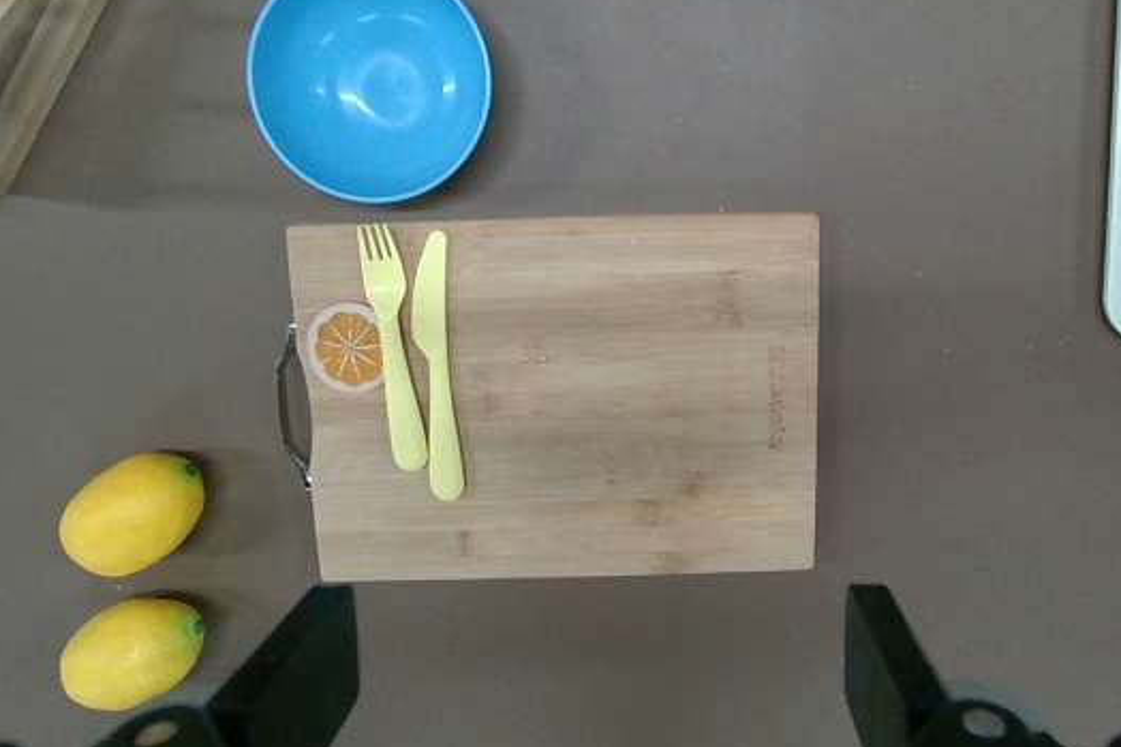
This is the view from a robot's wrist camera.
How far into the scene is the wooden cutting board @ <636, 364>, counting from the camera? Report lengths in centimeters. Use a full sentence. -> From the viewpoint of this photo, the wooden cutting board @ <636, 364> is 53.1 cm away.
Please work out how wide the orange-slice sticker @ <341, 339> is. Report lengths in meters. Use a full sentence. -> Side to side, the width of the orange-slice sticker @ <341, 339> is about 0.047 m.
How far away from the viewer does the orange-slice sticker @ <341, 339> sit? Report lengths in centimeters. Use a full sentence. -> Looking through the camera, the orange-slice sticker @ <341, 339> is about 52.2 cm away.
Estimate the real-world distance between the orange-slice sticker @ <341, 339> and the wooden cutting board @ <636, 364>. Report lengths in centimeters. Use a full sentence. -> Taking depth into account, the orange-slice sticker @ <341, 339> and the wooden cutting board @ <636, 364> are 18.7 cm apart.
